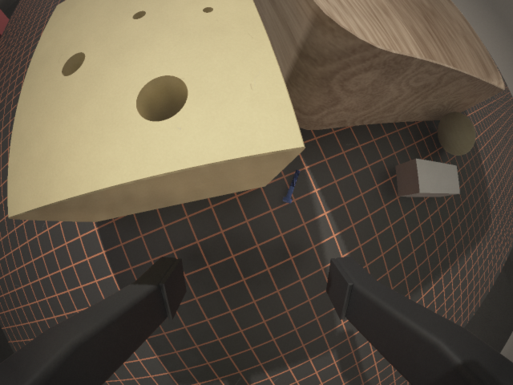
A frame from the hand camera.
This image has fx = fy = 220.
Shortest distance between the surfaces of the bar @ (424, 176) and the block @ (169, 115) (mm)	107 millimetres
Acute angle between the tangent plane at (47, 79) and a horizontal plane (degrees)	0 deg
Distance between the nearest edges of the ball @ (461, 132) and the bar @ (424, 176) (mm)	18 millimetres
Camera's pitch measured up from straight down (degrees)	10 deg
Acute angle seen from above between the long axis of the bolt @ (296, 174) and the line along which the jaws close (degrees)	68 deg
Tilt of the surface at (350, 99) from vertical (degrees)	0 deg
